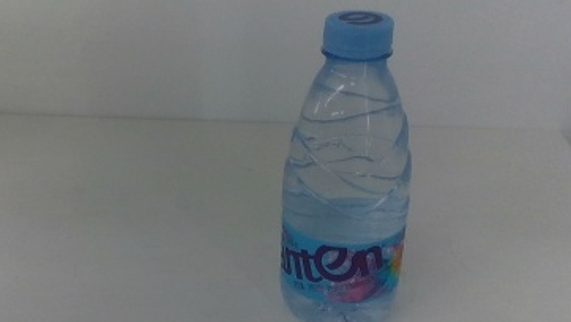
distance from camera to the spot at pixel (x=451, y=272) = 44.4 cm.
sensor-to-spot at pixel (x=82, y=84) distance = 62.5 cm.
depth reading for the spot at pixel (x=180, y=218) = 48.6 cm.
true distance the spot at pixel (x=82, y=84) to the spot at pixel (x=201, y=305) = 30.2 cm.
the spot at pixel (x=201, y=305) camera depth = 39.9 cm.
the spot at pixel (x=362, y=81) camera range = 33.2 cm.
viewer distance to the spot at pixel (x=63, y=179) = 53.2 cm.
the spot at pixel (x=390, y=92) distance from viewpoint = 34.3 cm.
